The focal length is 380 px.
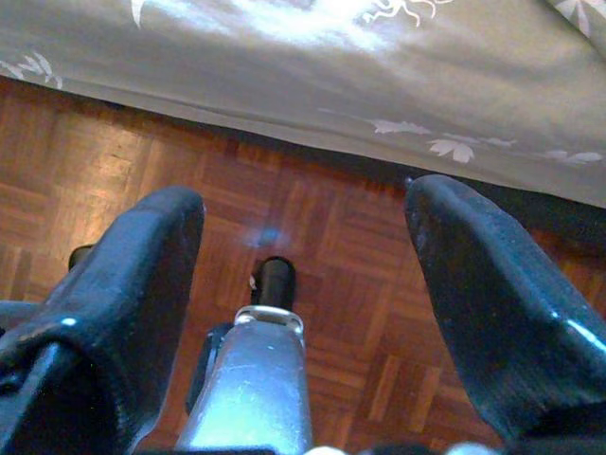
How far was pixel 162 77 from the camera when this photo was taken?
35.9 cm

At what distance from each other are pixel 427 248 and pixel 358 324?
0.635 m

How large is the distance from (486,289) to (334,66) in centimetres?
24.4

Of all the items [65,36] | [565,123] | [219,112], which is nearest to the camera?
[565,123]

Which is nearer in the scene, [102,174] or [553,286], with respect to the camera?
[553,286]

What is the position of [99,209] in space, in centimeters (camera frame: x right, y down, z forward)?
(-35.7, -2.2, 67.9)

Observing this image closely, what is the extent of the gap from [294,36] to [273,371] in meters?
0.220

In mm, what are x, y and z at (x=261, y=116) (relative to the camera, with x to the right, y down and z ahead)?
(-40, -114, 406)

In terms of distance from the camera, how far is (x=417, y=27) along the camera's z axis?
9.47 inches

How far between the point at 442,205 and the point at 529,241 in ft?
0.066

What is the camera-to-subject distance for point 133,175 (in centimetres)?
67.0

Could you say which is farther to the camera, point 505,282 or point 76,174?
point 76,174

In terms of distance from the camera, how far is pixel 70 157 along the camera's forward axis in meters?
0.671

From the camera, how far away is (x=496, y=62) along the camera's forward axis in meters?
0.249

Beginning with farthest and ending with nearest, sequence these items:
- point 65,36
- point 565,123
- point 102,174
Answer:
point 102,174 → point 65,36 → point 565,123

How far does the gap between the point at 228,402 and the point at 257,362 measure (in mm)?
40

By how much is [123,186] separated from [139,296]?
26.74 inches

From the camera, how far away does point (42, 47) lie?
1.240ft

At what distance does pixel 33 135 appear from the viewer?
2.196ft

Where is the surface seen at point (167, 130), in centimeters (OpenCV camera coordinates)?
(-23.2, -16.2, 66.6)

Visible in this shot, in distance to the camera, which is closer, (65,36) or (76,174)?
(65,36)

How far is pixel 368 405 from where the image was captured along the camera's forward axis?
2.319 feet

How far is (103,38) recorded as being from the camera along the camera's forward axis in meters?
0.314
